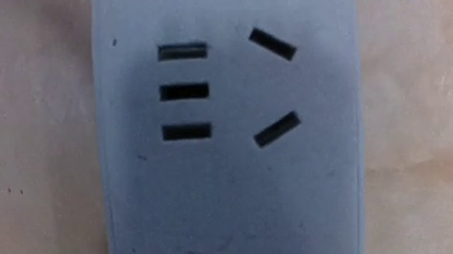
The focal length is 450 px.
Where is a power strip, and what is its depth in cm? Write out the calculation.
Position in the image: (225, 51)
Opposite edges: (103, 168), (362, 159)
Size in the image = sqrt((362 - 103)^2 + (168 - 159)^2) = 259 px
Actual size: about 4.2 cm
Distance = focal length * actual size / size in the image = 450 * 4.2 / 259 = 7.3 cm
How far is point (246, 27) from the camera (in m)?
0.07
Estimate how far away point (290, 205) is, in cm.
7.1
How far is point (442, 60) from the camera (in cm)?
9.9
